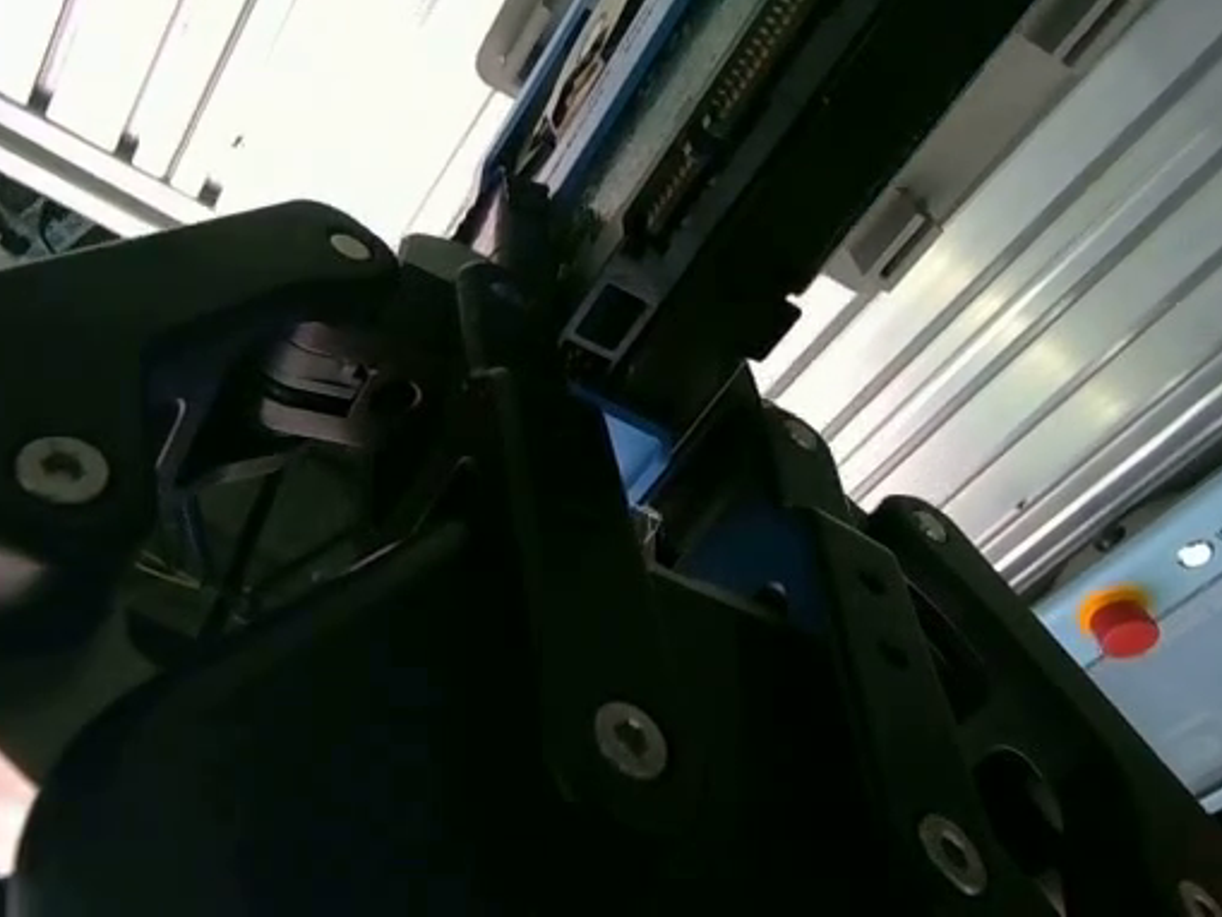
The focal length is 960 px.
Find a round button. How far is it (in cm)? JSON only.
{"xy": [1127, 630], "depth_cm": 47.2}
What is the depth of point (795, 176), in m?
0.109
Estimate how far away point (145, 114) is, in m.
0.415
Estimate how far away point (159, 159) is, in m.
0.424
